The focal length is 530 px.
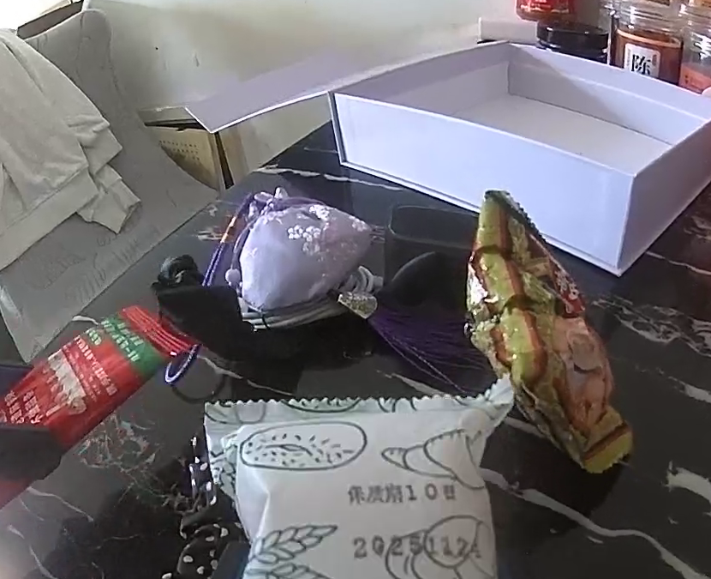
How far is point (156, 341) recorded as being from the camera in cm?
18.1

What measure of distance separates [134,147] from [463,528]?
1012 millimetres

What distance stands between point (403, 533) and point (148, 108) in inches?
47.27

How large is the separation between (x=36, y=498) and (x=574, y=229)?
12.14 inches

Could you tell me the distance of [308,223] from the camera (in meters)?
0.25

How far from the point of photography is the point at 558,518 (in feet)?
0.54

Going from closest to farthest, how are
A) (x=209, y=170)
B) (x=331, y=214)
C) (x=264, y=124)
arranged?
(x=331, y=214)
(x=264, y=124)
(x=209, y=170)

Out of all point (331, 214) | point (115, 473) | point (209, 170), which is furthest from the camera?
point (209, 170)

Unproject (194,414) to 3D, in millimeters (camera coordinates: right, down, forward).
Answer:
(-74, 54, 226)

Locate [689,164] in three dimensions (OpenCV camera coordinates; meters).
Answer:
(0.214, -0.095, 0.291)

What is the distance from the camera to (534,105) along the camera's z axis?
475 millimetres

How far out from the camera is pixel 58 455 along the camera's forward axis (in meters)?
0.15

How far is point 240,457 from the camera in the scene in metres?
0.11

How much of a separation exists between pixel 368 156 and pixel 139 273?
0.591 feet

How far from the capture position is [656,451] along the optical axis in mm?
178

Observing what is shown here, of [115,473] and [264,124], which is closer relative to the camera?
[115,473]

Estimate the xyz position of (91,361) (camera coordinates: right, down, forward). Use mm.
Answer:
(-99, 22, 179)

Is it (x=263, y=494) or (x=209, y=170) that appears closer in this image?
(x=263, y=494)

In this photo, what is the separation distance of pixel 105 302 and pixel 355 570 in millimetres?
285

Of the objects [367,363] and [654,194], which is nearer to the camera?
[367,363]

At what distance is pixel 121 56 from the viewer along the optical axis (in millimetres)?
1026

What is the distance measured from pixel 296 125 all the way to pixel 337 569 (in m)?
0.92

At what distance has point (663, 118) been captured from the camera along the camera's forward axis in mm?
392
